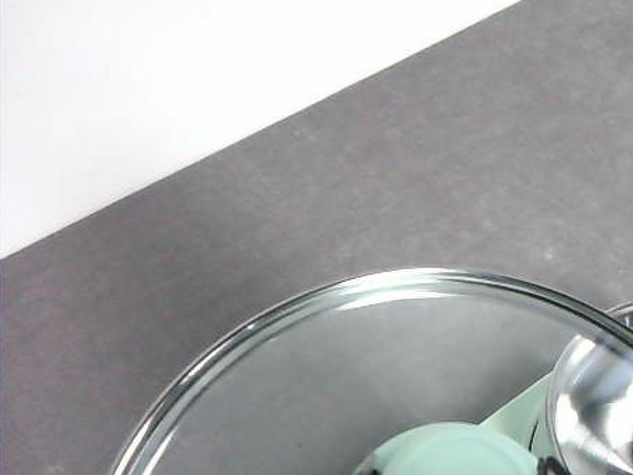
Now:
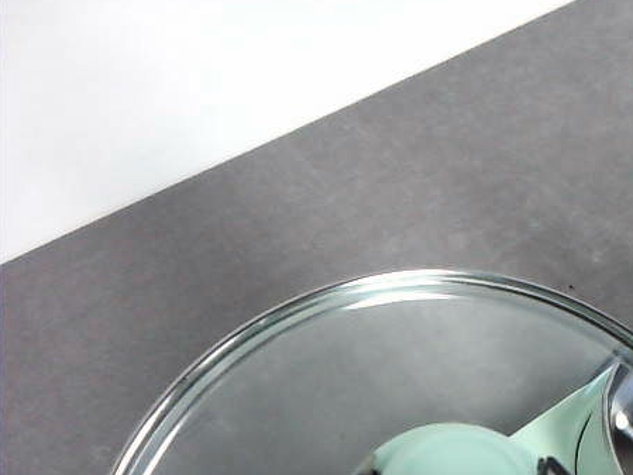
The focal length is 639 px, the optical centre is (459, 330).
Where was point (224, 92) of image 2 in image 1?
[168, 103]
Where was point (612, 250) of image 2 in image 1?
[565, 246]
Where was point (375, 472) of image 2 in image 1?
on the gripper
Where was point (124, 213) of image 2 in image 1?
[73, 229]
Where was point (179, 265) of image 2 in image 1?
[130, 279]
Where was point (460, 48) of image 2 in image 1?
[410, 50]
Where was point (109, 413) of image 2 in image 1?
[61, 432]
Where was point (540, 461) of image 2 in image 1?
on the gripper
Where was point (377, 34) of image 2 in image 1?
[323, 39]
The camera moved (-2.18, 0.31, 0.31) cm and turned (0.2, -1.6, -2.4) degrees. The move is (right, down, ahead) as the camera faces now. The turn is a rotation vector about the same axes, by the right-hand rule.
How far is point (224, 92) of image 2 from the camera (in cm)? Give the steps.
Same point in image 1: (168, 103)
Lens distortion: small
Corrected for the turn = (168, 103) rotated by (-0.2, 1.6, 2.4) degrees = (199, 97)
Shift in x = 199 - 224 = -25 px
Pixels from centre = 199 - 459 = -260 px
Depth = (focal length · move right - pixels from centre · move ahead) / shift = (639 · (-2.18) - (-260) · 0.31) / (-25) = (-1393.02 - (-80.6)) / (-25) = -1312.42 / (-25) = 52.5 cm
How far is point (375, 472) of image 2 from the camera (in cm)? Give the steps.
Same point in image 1: it moves with the camera, so can't triangulate
Depth ≈ 11.4 cm
